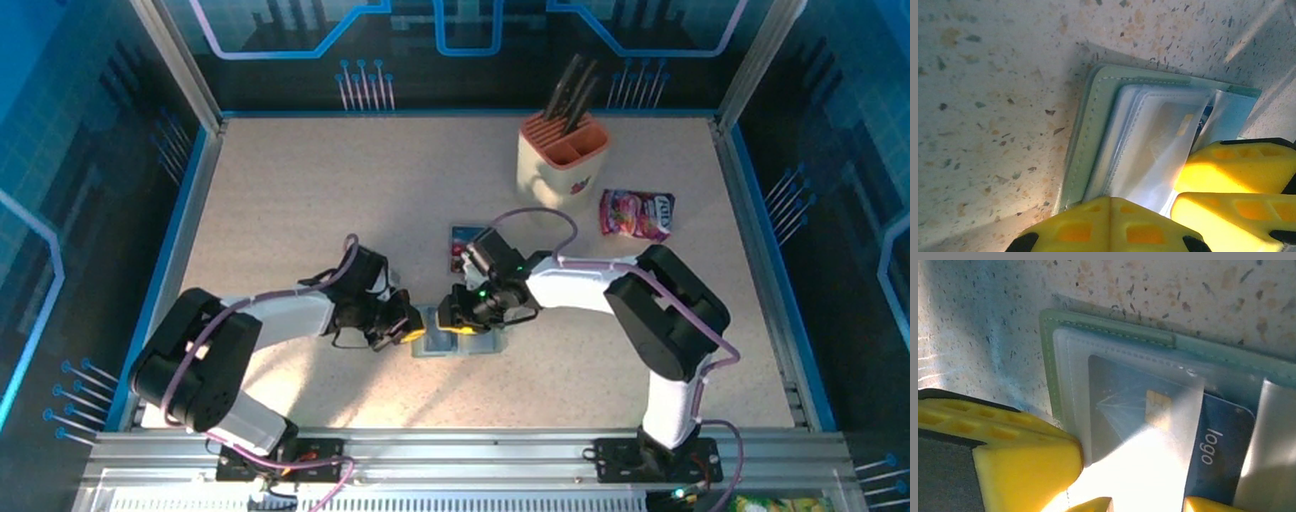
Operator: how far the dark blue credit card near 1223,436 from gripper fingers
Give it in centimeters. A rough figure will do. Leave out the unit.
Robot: 4
